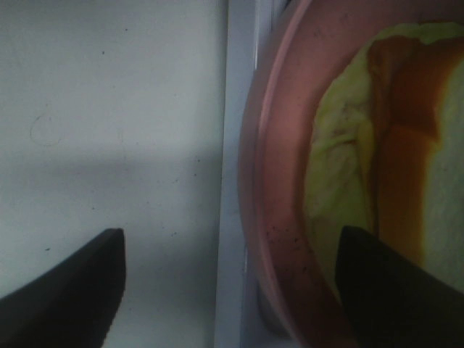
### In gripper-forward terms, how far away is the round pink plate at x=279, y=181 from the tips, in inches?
1.4 inches

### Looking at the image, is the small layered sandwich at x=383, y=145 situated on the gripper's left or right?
right

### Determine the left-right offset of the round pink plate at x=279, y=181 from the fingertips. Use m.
0.021 meters to the right

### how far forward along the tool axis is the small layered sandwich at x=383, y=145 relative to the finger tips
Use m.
0.044 meters

